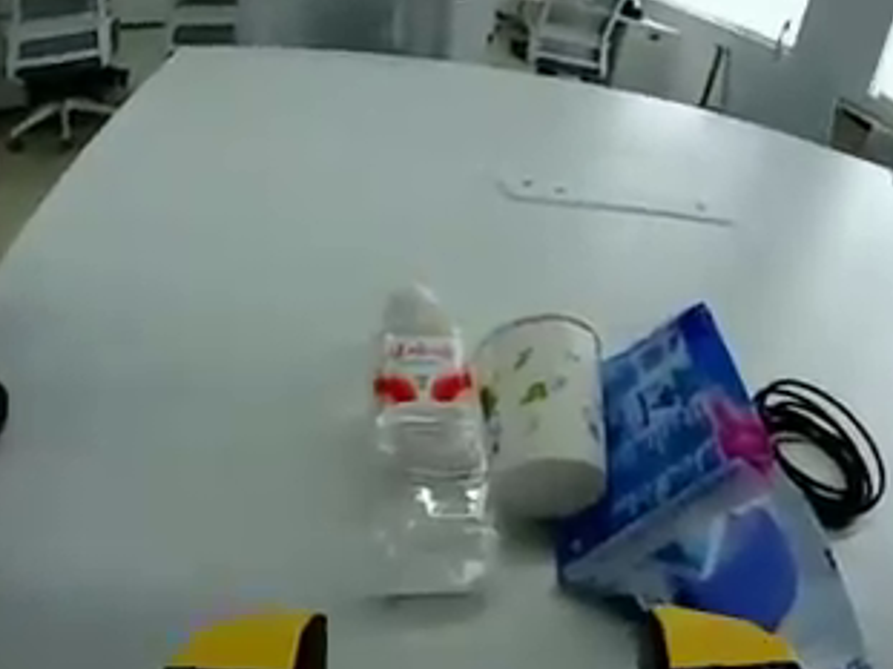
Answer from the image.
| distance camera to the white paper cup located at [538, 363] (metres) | 0.276 |
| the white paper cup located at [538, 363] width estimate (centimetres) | 5.1 |
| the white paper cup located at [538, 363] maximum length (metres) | 0.094 |
